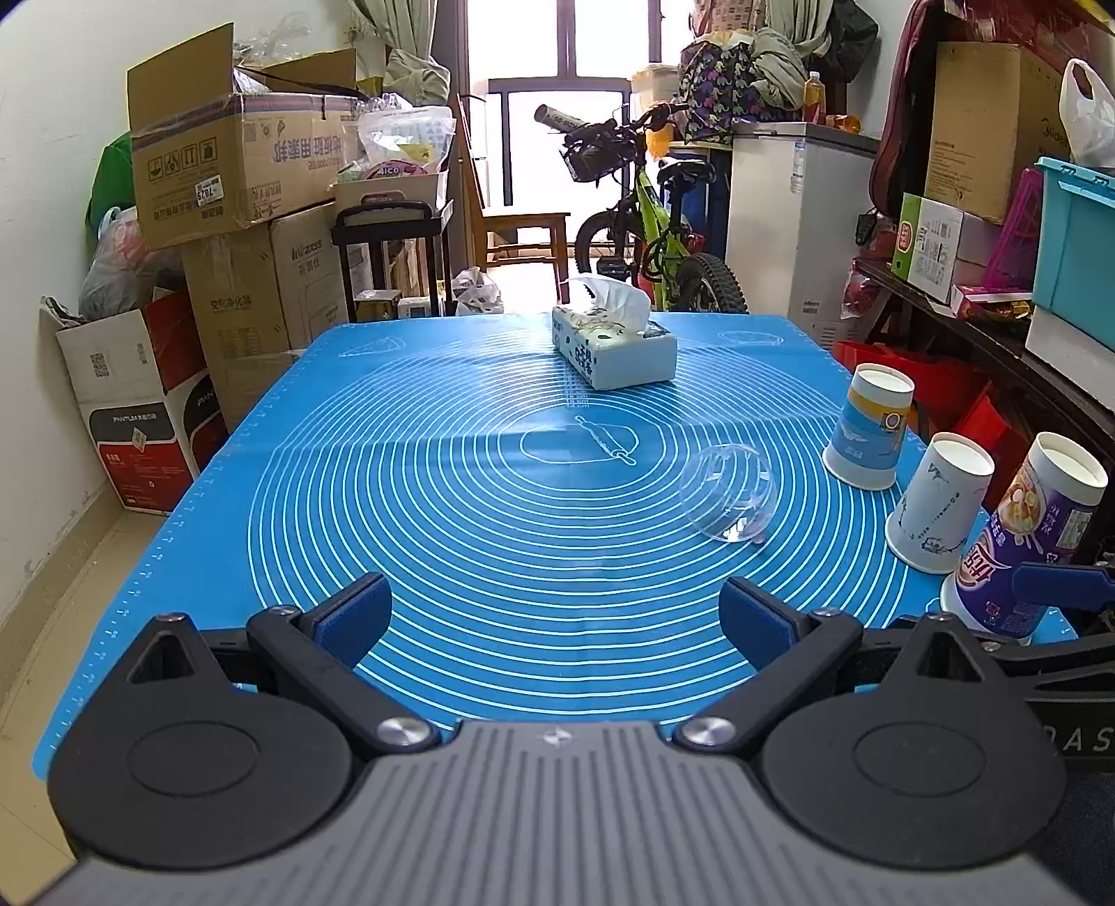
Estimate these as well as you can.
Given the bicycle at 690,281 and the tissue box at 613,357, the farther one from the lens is the bicycle.
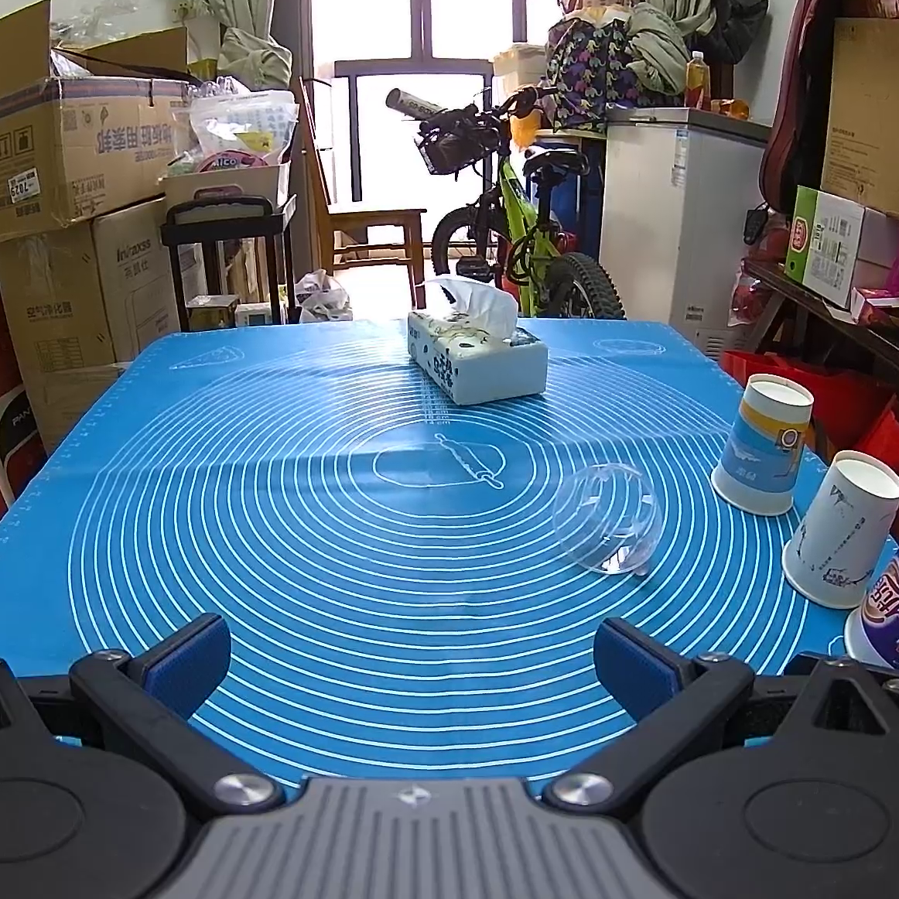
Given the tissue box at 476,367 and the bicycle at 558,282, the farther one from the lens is the bicycle.
